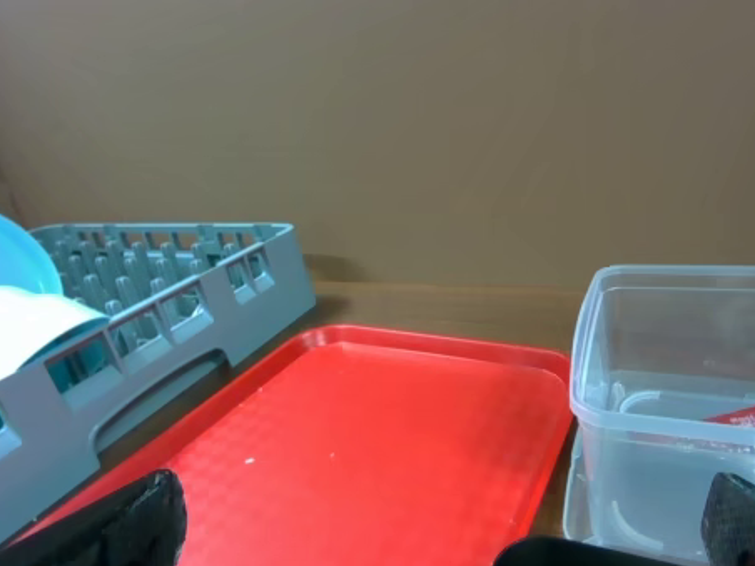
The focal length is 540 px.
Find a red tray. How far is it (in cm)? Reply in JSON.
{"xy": [361, 461], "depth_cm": 38.7}
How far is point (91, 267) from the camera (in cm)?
70.6
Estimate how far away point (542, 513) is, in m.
0.323
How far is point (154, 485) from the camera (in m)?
0.086
